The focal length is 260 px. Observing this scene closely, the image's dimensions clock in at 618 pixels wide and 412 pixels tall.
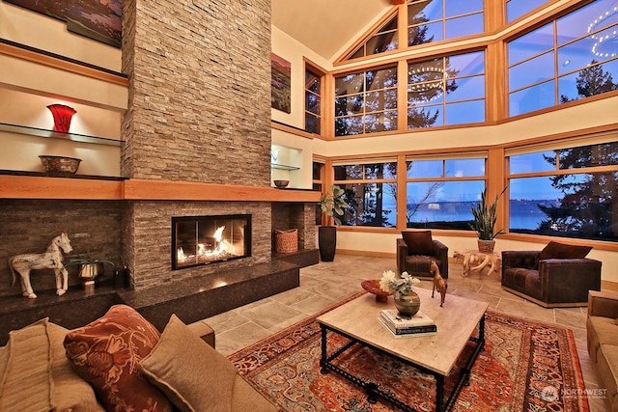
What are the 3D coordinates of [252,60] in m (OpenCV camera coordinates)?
(-0.90, -2.33, 4.16)

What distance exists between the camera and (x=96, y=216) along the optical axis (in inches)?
129

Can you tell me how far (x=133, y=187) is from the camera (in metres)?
2.92

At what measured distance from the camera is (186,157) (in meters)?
3.45

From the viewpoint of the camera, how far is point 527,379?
6.59 ft

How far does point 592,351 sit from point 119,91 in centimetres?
534

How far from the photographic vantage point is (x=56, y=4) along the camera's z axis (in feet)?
9.95

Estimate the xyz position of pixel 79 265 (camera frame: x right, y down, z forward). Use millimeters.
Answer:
(-2741, 716, 3105)

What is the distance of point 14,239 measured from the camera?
2785 millimetres

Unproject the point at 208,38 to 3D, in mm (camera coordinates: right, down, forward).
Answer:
(-1412, -2351, 3635)

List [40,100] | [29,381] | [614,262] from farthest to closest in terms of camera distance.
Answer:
[614,262] → [40,100] → [29,381]

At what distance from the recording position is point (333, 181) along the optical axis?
6.96m

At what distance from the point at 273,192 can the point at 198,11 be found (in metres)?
2.74

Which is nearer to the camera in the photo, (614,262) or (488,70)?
(614,262)

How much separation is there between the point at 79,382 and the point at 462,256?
17.5ft

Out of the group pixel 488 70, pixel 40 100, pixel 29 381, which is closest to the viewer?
pixel 29 381

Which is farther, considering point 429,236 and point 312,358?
point 429,236

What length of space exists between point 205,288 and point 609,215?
6177 millimetres

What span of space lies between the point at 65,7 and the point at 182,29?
1.28 metres

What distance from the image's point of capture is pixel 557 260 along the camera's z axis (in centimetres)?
340

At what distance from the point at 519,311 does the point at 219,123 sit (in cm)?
471

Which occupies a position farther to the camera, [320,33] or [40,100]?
[320,33]

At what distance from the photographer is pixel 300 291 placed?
389cm
